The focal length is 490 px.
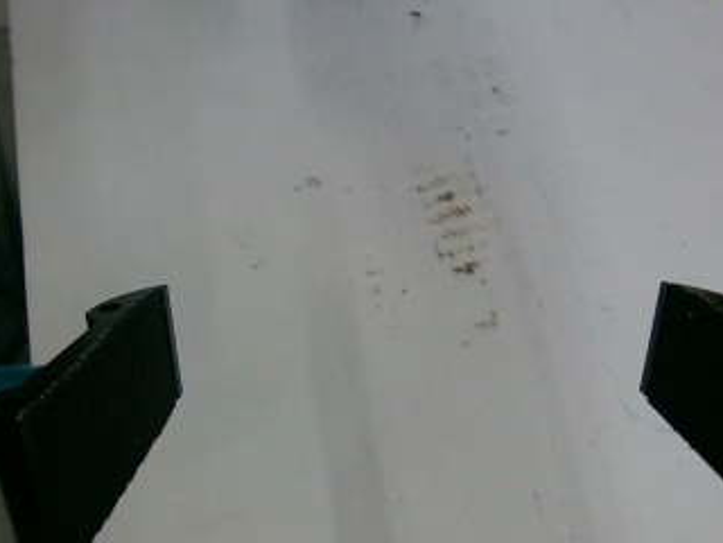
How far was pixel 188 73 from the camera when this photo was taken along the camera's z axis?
0.305 metres

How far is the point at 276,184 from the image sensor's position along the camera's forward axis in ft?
0.952

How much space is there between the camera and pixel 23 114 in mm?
287

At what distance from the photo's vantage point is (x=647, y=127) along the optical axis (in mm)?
327

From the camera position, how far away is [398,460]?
0.255 meters

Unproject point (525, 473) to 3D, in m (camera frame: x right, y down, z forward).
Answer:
(0.086, 0.107, 0.260)

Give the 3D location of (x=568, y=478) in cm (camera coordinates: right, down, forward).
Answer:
(11.0, 11.0, 26.1)

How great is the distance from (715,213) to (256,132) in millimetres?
295

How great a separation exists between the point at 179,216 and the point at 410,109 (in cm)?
15.6

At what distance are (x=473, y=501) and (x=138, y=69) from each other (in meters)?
0.317

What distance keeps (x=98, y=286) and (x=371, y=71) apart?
0.689 feet

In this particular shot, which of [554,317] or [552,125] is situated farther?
[552,125]

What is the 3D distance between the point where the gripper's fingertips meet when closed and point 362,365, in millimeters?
161

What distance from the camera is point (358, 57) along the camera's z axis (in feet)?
1.049

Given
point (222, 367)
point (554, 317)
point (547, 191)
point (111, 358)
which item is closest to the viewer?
point (111, 358)

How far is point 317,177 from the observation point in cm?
29.4

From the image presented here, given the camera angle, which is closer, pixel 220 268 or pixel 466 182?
pixel 220 268

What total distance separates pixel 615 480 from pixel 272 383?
19.1 cm

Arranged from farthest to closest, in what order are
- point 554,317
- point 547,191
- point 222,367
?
point 547,191 → point 554,317 → point 222,367

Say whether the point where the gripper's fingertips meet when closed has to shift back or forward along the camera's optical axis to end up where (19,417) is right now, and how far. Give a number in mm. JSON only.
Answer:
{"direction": "back", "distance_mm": 55}

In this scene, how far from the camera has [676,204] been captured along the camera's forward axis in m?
0.313

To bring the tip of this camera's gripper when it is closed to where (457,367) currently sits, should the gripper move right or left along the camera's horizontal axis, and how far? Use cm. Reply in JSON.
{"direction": "right", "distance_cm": 4.5}

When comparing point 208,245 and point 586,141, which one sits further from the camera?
point 586,141

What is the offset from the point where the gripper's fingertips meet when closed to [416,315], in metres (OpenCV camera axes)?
(0.023, 0.018, 0.164)

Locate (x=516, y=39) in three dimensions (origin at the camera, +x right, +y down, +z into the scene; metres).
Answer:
(0.106, -0.159, 0.336)

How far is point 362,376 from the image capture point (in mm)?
265

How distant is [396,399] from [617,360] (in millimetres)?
130
